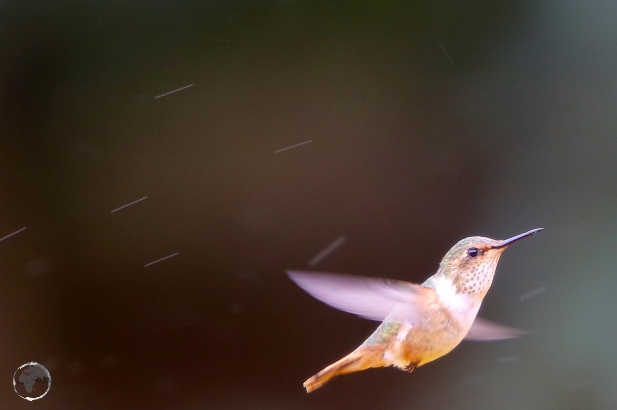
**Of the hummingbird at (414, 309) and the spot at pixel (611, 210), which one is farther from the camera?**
The spot at pixel (611, 210) is further away.

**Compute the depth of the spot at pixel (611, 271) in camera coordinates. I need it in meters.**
0.17 m, roughly.

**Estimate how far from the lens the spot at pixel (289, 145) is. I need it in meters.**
About 0.16 m.

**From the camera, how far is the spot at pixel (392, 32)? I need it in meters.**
Depth: 0.16 m.

